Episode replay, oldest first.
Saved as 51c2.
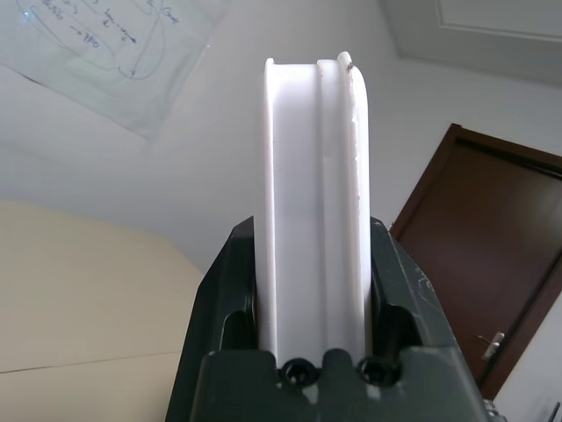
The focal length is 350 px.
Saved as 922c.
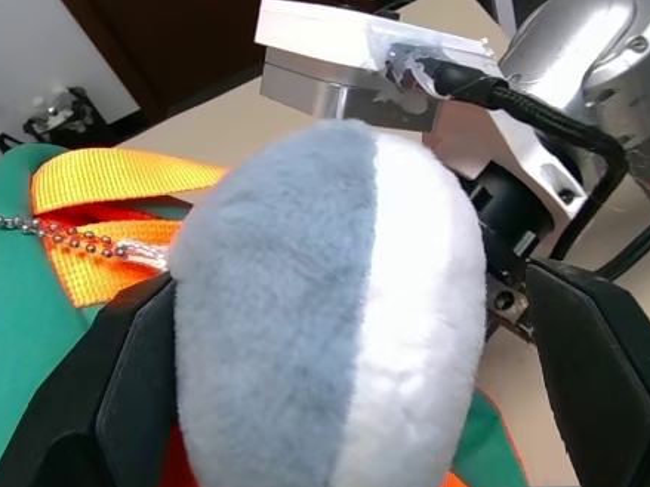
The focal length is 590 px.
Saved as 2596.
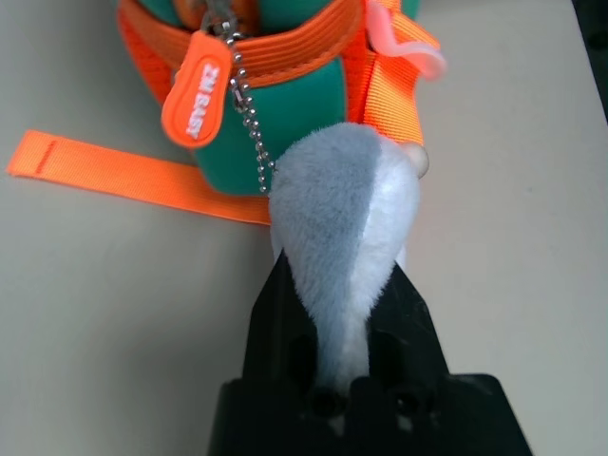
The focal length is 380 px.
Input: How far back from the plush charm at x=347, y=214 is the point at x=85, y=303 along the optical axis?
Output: The gap is 6.5 centimetres.
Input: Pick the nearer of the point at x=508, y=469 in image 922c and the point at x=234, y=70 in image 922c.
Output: The point at x=508, y=469 in image 922c sits closer.
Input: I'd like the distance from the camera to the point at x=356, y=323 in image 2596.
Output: 7.7 centimetres.
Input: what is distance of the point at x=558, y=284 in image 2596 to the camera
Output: Maybe 17.7 centimetres.
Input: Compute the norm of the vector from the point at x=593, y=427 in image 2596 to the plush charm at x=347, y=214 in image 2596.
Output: I get 15.3 centimetres.
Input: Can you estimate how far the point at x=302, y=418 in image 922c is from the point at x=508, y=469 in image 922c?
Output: Roughly 15.5 centimetres in a straight line.
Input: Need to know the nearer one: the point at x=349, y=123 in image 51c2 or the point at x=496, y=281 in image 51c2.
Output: I'd say the point at x=349, y=123 in image 51c2.
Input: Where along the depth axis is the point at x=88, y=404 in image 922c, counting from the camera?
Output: 8.0 centimetres.
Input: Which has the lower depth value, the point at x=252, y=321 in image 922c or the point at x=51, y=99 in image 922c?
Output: The nearer one is the point at x=252, y=321 in image 922c.
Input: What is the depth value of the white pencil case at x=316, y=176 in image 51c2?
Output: 8.5 centimetres or so.
